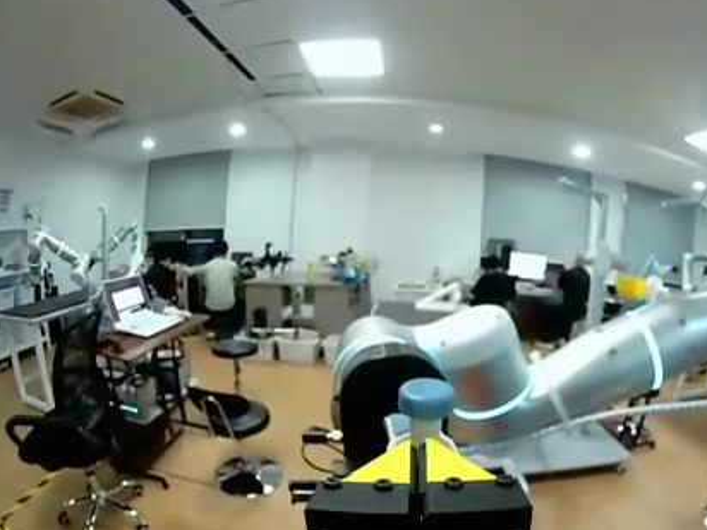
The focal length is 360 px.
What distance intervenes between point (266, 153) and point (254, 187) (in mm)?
531

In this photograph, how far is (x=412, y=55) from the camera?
2464 mm

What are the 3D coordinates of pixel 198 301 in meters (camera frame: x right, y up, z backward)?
(-2.225, -0.450, -4.846)

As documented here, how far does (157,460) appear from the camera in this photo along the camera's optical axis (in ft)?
5.363

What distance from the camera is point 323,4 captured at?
1.820m

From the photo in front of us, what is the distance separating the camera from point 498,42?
2043 mm

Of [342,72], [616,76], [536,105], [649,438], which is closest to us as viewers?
[649,438]

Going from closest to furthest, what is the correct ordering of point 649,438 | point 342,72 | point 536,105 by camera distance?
point 649,438, point 342,72, point 536,105

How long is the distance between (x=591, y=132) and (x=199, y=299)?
5.277m

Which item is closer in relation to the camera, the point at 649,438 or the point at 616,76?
the point at 649,438

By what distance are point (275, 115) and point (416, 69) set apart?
1.683 m

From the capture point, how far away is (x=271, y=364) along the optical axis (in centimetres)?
329.0

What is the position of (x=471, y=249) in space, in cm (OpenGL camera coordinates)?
(161.2, 23.1, -485.8)

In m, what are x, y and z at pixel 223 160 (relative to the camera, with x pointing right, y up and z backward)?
(-2.047, 1.647, -5.285)

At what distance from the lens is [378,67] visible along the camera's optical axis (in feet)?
8.664

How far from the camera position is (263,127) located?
13.659ft

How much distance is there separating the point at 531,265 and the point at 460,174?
160.2cm

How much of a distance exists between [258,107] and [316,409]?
2893 millimetres

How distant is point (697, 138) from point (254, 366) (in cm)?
494.3

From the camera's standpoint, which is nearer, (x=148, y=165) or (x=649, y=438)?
(x=649, y=438)

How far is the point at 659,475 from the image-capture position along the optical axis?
4.148 ft

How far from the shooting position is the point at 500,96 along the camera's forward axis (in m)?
2.993

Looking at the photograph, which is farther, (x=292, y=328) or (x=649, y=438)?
(x=292, y=328)
